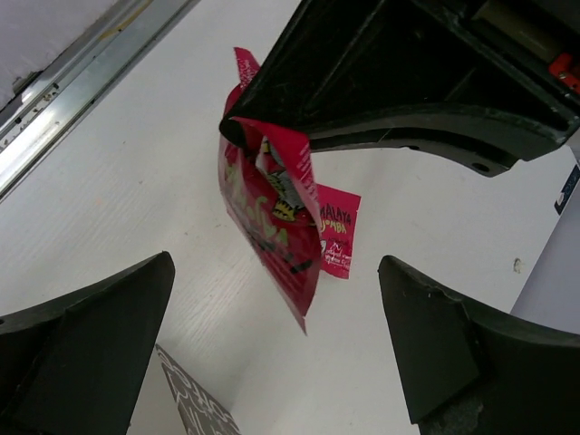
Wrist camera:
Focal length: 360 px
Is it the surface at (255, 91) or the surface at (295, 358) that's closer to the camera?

the surface at (255, 91)

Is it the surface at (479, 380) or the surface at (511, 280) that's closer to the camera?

the surface at (479, 380)

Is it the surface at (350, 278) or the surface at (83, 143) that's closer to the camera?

the surface at (83, 143)

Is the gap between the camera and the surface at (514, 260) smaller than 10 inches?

no

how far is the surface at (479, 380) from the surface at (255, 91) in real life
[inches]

4.7 inches

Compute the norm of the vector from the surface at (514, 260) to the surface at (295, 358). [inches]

18.2 inches

